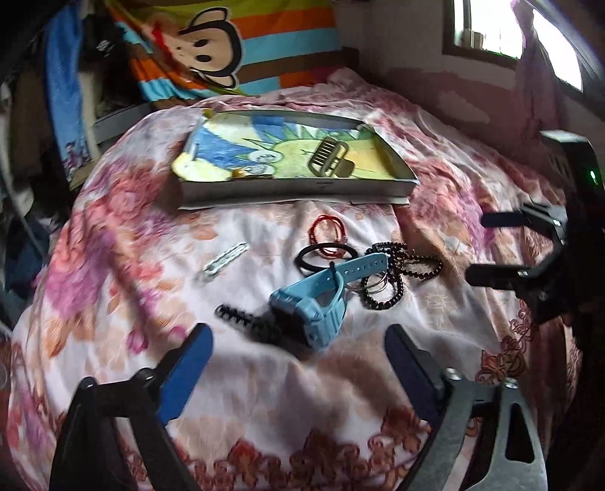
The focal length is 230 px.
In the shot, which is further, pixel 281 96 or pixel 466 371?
pixel 281 96

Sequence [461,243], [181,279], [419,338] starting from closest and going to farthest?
[419,338], [181,279], [461,243]

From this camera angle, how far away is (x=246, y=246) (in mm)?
226

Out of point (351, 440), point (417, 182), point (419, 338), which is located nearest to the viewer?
point (351, 440)

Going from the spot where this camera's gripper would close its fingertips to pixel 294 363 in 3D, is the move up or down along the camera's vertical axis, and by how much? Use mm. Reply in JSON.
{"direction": "down", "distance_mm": 29}

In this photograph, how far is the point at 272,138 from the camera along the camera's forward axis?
38.5 cm

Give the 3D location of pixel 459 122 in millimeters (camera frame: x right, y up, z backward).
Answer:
(859, 753, -844)

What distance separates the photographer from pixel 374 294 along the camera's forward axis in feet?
0.633

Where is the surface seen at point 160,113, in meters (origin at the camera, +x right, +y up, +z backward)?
(-0.434, 0.471, -0.524)

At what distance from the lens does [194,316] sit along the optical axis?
16.2 centimetres

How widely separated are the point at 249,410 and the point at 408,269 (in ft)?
0.662

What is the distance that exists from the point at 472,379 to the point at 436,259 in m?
0.138

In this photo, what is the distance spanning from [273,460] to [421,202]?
35.5 centimetres

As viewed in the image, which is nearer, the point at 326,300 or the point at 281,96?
the point at 326,300

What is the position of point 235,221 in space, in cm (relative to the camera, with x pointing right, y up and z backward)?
(-7.0, 4.6, -24.6)

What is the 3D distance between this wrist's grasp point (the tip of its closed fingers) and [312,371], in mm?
36

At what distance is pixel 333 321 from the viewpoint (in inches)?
5.87

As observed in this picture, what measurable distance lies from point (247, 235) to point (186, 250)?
65 millimetres

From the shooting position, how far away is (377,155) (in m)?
0.391

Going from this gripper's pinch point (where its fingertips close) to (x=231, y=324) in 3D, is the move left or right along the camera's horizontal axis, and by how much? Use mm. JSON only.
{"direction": "left", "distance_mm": 51}

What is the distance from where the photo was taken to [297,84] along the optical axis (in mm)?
1270

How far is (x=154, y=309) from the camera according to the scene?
14.7 cm

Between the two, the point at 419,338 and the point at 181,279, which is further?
the point at 181,279

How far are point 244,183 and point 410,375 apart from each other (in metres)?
0.251

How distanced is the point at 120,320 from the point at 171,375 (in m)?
0.124

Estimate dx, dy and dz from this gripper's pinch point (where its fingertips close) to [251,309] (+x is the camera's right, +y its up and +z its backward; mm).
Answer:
(-38, -2, -53)

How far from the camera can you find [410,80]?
40.41 inches
